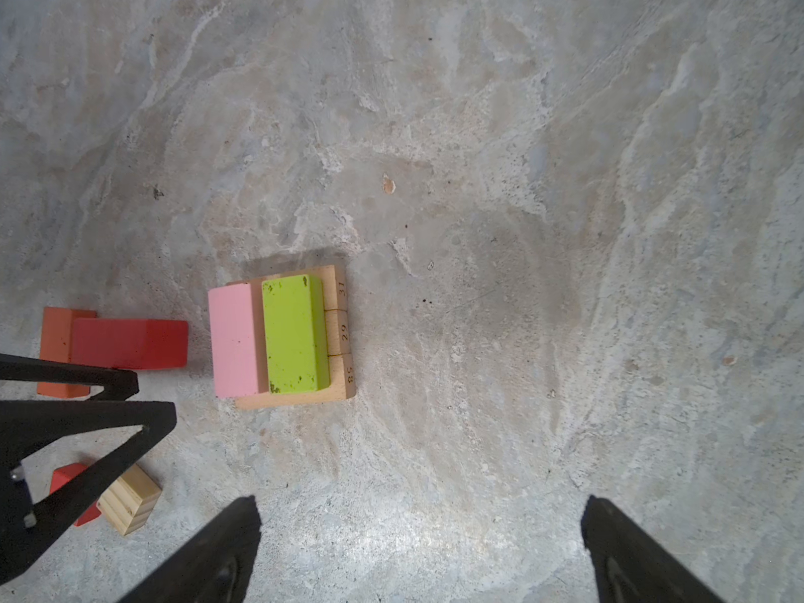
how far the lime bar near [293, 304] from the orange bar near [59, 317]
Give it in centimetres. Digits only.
19.6
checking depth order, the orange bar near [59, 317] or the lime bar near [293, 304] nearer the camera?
lime bar
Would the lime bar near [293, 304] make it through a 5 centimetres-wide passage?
yes
